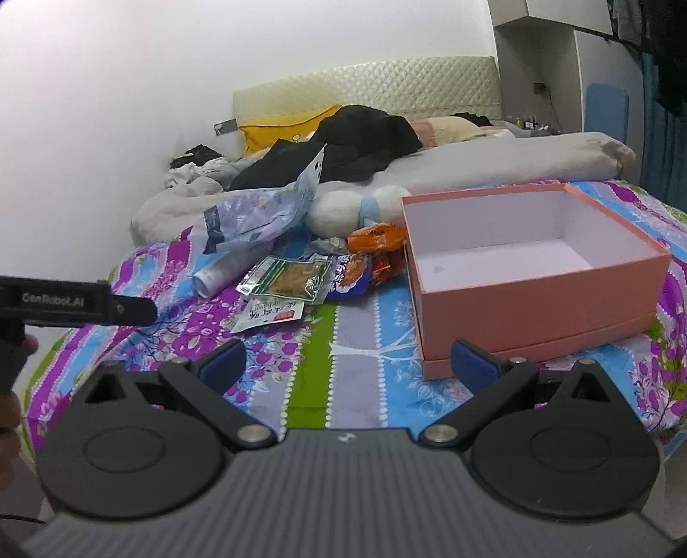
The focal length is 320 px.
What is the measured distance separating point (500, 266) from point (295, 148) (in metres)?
0.731

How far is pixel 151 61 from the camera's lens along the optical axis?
4.885 ft

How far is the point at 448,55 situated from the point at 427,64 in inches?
7.74

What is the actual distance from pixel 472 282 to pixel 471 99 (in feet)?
6.014

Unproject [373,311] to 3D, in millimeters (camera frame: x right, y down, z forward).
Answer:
(37, 67, 463)

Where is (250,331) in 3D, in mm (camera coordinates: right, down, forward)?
(-148, 99, 461)

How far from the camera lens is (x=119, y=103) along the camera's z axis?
1.245 meters

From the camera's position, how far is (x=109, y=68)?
1.108 metres

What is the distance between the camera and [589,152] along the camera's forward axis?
2.586 feet

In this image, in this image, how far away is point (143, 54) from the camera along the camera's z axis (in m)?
1.384

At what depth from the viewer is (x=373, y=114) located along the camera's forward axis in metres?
1.051

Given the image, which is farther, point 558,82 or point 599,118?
point 558,82

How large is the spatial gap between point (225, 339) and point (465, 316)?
13.65 inches

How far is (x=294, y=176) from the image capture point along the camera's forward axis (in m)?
0.930

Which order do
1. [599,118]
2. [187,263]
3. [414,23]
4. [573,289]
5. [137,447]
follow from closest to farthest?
[137,447], [573,289], [187,263], [599,118], [414,23]

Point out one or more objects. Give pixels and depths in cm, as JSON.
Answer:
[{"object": "orange packet", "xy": [375, 236], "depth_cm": 49.5}, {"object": "white packet", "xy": [269, 313], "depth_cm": 48.9}, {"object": "blue-and-red packet", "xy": [350, 274], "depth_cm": 51.9}, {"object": "green packet", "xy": [292, 279], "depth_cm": 52.5}]

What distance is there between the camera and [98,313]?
0.118m

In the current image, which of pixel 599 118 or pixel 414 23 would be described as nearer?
pixel 599 118
